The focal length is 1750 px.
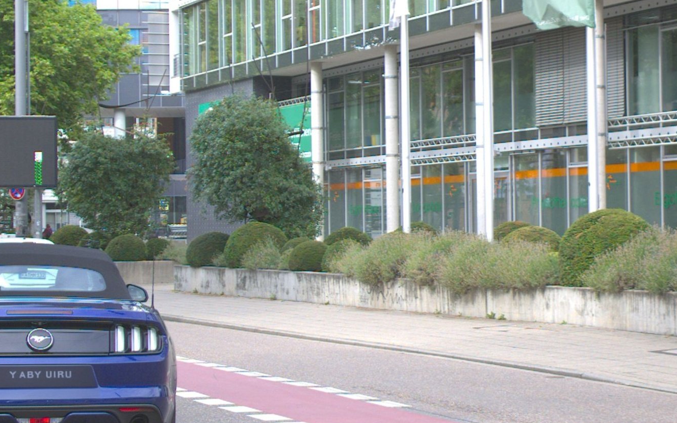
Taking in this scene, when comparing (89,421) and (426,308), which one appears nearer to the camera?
(89,421)

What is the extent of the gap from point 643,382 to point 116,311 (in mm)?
8335

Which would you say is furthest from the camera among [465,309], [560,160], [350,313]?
[560,160]

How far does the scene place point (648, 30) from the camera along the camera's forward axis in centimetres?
4056

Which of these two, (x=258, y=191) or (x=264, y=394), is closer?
(x=264, y=394)

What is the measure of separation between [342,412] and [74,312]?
4725 mm

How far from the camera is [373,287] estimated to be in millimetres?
31289

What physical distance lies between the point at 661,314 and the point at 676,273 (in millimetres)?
601

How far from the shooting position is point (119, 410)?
33.5 feet

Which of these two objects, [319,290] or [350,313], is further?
[319,290]

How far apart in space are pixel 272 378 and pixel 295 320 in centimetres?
1106

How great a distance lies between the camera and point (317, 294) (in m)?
33.9

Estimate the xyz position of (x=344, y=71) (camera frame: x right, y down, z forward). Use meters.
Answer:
(0.21, -4.53, 56.70)

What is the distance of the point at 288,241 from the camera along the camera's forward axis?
37.4 metres

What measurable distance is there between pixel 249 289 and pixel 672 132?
10.3 metres

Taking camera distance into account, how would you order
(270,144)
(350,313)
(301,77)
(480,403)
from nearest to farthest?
(480,403) < (350,313) < (270,144) < (301,77)

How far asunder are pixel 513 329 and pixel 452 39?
23348 millimetres

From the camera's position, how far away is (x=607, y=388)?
57.7 feet

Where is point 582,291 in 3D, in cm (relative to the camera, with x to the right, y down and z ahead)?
(342, 111, 2443)

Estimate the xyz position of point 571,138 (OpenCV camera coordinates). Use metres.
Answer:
(5.90, -1.83, 44.18)

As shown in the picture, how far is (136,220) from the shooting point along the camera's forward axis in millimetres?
48746

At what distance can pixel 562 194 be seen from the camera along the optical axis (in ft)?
147

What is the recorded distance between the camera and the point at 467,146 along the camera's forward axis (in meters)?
47.0
